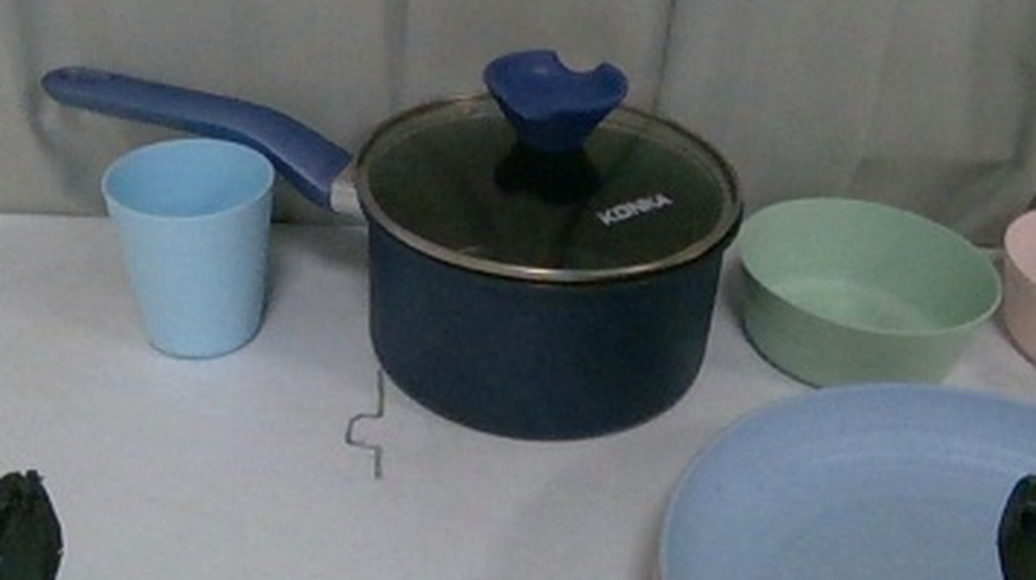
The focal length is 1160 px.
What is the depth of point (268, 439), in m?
0.499
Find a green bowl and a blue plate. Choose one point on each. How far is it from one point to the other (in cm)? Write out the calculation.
Green bowl: pixel (866, 294), depth ≈ 58.9 cm
Blue plate: pixel (825, 564), depth ≈ 42.4 cm
Difference across the image ≈ 12.3 cm
Depth difference = 58.9 − 42.4 = 16.5 cm
Straight-line distance = √(difference across the image² + depth difference²) = √(12.3² + 16.5²) = 20.6 cm
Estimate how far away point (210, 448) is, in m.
0.495
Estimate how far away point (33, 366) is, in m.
0.540
